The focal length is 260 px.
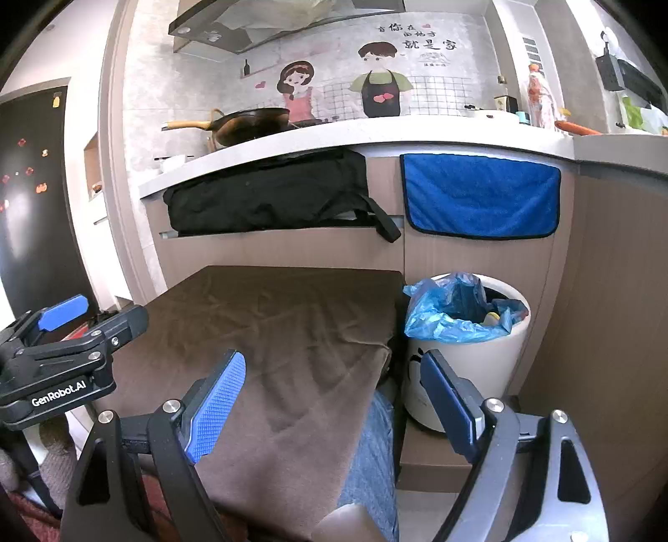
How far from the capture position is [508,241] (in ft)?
1.502

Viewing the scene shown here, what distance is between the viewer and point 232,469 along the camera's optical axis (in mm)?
187

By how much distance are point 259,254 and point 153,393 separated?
48.4cm

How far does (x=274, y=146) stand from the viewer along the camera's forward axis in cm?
51.9

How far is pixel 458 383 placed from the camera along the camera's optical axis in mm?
85

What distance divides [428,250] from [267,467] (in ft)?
1.644

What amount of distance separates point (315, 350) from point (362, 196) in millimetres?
326

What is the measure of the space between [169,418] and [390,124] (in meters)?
0.533

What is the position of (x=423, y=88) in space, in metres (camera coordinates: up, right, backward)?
(0.795, 0.370, -0.778)

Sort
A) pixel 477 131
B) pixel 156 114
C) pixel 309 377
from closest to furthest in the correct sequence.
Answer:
pixel 309 377
pixel 477 131
pixel 156 114

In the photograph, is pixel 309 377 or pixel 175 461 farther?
pixel 309 377

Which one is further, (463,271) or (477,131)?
(463,271)

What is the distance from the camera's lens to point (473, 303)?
19.30 inches

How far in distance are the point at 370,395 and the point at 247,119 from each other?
89.5 centimetres

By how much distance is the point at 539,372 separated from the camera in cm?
49.6

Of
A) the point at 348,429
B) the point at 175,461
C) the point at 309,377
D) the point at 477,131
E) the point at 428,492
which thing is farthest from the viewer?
the point at 428,492

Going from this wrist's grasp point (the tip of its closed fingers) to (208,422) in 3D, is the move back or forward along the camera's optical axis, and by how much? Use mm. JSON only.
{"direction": "back", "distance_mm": 55}

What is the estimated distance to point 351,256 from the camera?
1.985 feet

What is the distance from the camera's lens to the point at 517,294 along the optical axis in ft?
1.324

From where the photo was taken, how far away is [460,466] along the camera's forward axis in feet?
1.222

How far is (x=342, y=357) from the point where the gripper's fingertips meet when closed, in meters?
0.218

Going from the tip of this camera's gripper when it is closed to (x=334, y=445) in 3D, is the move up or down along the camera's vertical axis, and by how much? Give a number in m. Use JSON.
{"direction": "down", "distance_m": 0.122}

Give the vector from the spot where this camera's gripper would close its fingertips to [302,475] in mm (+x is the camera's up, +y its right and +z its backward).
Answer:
(-139, -29, -56)

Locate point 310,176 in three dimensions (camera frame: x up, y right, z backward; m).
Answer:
(0.241, -0.050, -0.545)

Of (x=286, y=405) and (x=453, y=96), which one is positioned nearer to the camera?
(x=286, y=405)

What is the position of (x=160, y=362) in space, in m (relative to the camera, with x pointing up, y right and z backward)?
(-0.130, -0.283, -0.338)

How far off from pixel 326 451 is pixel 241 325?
284 mm
